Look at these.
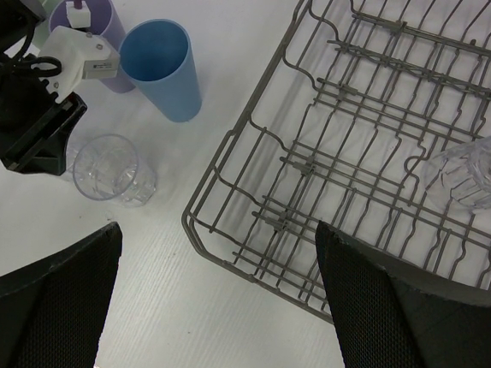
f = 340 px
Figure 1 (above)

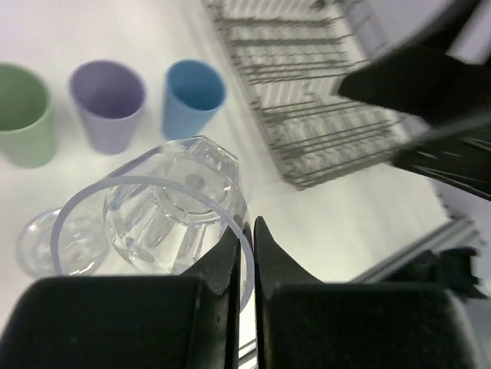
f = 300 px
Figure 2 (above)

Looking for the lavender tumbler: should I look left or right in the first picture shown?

left

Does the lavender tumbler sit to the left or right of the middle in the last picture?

left

